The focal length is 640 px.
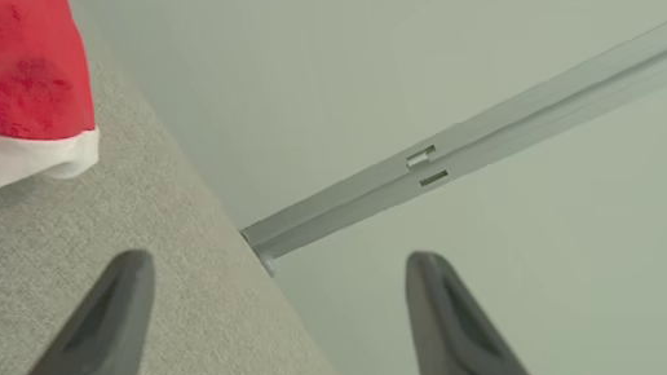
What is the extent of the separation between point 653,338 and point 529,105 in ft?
1.346

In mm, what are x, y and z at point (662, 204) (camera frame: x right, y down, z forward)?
(408, 24, 835)

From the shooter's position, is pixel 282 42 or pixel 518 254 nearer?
pixel 282 42

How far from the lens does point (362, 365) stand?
0.941 m

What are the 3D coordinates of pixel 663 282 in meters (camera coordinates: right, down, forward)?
(0.438, 0.128, 0.884)

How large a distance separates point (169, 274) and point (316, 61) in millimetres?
451

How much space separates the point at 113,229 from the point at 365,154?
20.05 inches

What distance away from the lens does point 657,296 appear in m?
0.894

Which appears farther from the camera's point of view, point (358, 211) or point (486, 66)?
point (358, 211)

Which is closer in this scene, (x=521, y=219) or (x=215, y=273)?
(x=215, y=273)

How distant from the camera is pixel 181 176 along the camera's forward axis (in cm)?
41.6

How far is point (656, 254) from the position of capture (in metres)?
0.864

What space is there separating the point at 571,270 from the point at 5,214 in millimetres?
781

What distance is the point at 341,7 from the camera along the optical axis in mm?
711

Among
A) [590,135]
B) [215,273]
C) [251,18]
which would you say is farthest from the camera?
[590,135]

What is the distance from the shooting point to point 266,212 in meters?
0.820

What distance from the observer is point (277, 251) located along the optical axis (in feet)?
2.791

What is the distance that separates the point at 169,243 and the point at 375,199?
492 mm

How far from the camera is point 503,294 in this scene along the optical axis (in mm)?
886

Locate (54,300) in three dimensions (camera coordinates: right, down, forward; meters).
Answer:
(-0.111, 0.045, 0.242)

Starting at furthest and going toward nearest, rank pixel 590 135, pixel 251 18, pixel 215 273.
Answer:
pixel 590 135, pixel 251 18, pixel 215 273

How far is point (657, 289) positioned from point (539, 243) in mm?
180

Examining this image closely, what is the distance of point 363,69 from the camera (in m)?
0.742
